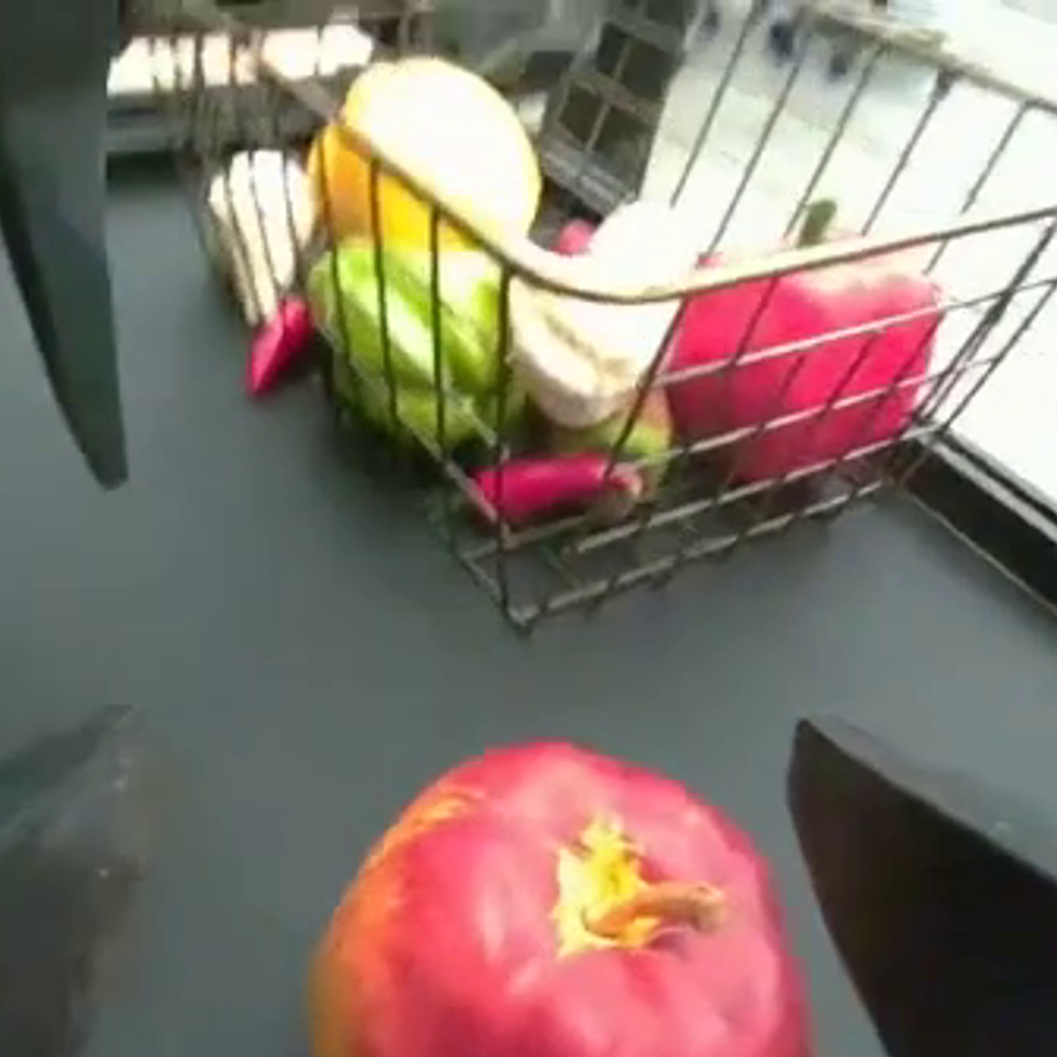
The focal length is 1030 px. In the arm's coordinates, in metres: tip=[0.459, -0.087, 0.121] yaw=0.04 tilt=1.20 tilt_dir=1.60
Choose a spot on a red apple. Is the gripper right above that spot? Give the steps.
Red apple: at (555, 989)
Where the gripper would land: (451, 972)
Error right in the image ≈ 0.015 m
Error up in the image ≈ -0.003 m
Image right, in the arm's axes = (cos(yaw), sin(yaw)) = (cos(0.04), sin(0.04)) = (0.999, 0.040)
Image up, in the arm's axes = (-sin(yaw), cos(yaw)) = (-0.040, 0.999)
Move = error right × image right + error up × image up = 0.015 × (0.999, 0.040) + (-0.003) × (-0.040, 0.999) = (0.015, -0.002) m
New position = tip + move = (0.459, -0.087) + (0.015, -0.002) = (0.474, -0.089) m
Length of the move = √(0.015² + (-0.002)²) = 0.015 m
Lined up (within 0.02 m)? 0.015 < 0.02, so yes
